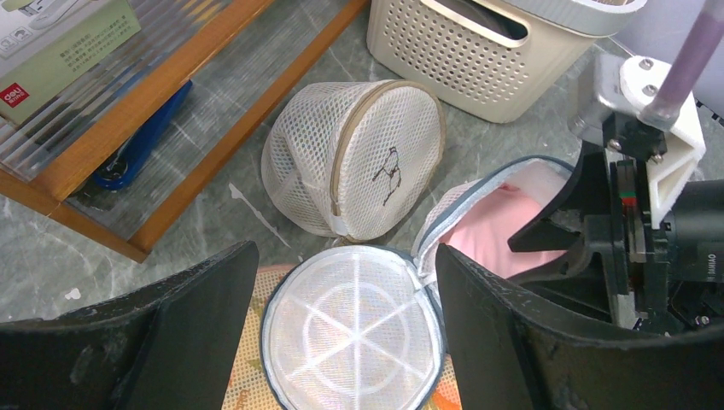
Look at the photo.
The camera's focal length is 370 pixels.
Q1. I need to know whether the basket at (x=486, y=51) is less than 800 mm from the hand's fingertips.
A1. yes

Q2. What forward advance puts the fingertips level with the laundry bag at (x=355, y=144)? Give it in millimetres.
A2. around 140 mm

